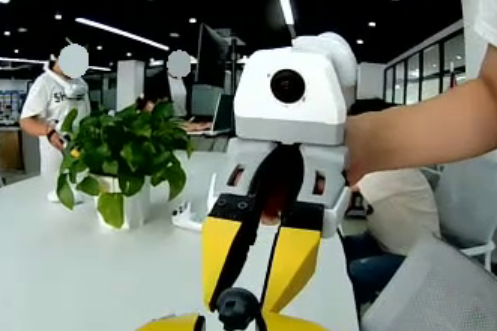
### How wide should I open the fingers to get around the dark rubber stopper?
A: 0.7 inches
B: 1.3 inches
A: 0.7 inches

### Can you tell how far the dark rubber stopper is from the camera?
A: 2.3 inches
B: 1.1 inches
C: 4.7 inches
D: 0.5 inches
C: 4.7 inches

